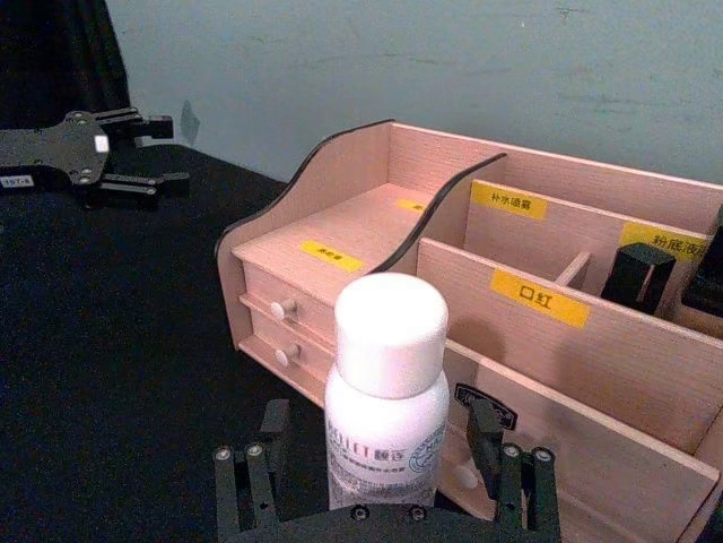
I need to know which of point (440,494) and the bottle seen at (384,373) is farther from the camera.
point (440,494)

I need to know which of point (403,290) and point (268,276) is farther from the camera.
point (268,276)

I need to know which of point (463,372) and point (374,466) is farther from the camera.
point (463,372)

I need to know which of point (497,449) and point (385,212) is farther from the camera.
point (385,212)

